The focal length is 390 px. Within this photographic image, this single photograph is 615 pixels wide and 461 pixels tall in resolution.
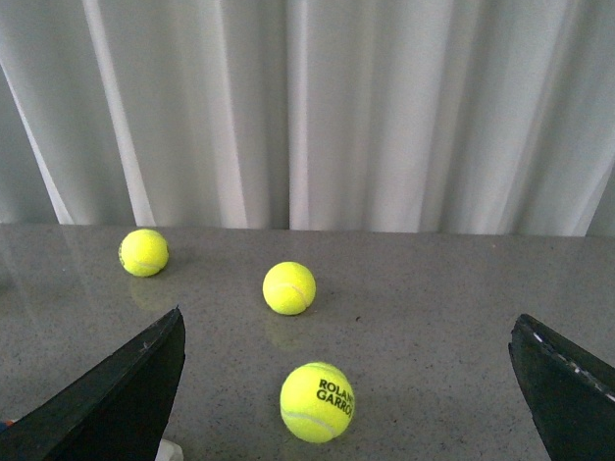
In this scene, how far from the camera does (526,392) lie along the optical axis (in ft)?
0.302

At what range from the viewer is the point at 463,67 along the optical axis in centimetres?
58.9

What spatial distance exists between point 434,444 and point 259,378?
0.605 feet

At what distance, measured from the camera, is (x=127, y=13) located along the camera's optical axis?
0.535 metres

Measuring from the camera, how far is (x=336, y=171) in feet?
2.195

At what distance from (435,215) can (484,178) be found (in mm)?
108

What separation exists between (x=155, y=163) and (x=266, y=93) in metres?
0.220

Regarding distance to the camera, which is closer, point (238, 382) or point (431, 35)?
point (238, 382)

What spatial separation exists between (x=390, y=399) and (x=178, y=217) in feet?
1.659

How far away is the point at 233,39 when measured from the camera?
0.541 meters

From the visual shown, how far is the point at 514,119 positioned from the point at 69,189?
2.444ft

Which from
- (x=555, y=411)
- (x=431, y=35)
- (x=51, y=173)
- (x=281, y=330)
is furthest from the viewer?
(x=51, y=173)

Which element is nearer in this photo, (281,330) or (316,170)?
(281,330)

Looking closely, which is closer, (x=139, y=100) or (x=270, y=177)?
(x=139, y=100)

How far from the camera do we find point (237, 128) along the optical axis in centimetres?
60.5

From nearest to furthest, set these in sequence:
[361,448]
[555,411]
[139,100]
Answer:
1. [555,411]
2. [361,448]
3. [139,100]

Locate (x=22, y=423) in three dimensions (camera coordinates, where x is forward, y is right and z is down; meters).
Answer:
(0.062, -0.046, 0.031)

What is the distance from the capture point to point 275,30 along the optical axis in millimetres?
567

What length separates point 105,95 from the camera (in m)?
0.610

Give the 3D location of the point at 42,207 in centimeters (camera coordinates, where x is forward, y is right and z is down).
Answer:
(73.4, -50.0, -4.4)

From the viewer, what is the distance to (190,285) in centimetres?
56.3

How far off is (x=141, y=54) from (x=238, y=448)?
535mm

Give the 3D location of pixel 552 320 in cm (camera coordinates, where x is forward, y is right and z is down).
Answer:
(50.6, 32.3, 11.8)
